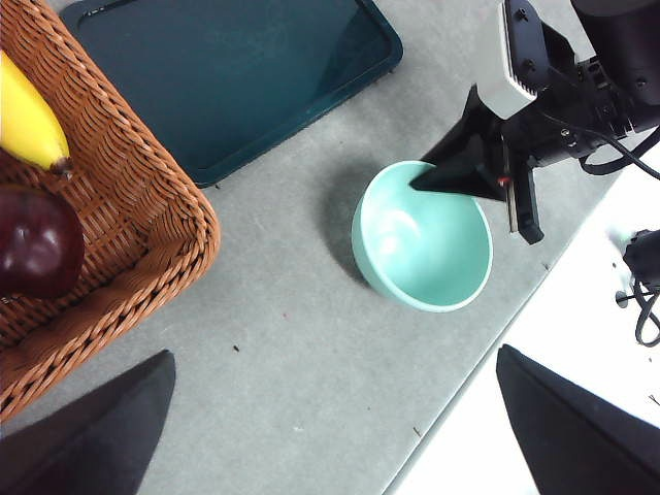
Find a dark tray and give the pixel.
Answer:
(226, 71)

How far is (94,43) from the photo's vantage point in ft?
1.139

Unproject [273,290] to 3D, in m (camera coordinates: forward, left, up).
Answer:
(0.357, 0.049, -0.032)

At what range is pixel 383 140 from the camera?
0.435m

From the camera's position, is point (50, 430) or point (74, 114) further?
point (74, 114)

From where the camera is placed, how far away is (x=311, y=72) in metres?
0.417

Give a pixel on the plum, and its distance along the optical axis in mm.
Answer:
(35,239), 243 mm

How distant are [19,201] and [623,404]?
53.6 centimetres

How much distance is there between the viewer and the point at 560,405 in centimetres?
9.1

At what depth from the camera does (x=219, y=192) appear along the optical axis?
360 mm

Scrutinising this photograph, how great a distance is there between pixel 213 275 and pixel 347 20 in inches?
11.00

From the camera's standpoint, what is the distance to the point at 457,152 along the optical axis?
0.375 m

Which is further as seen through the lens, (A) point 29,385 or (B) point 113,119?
(B) point 113,119

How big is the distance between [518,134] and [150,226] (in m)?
0.257

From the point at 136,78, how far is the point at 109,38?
0.119 ft

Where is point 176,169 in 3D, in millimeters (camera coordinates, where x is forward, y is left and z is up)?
(287, 98, 48)

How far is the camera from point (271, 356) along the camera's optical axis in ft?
1.129

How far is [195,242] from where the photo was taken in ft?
0.921
